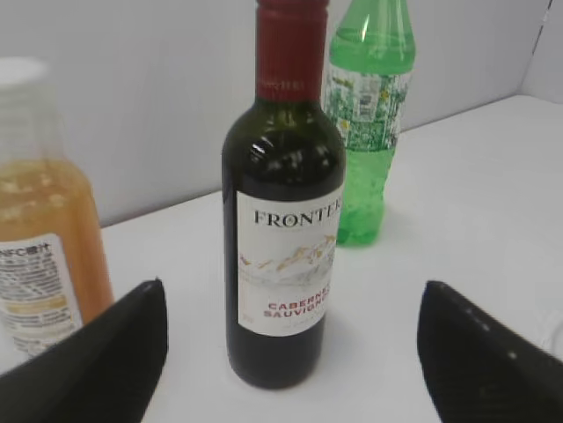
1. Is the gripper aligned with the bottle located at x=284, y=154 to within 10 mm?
No.
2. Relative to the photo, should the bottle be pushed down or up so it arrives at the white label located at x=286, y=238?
Down.
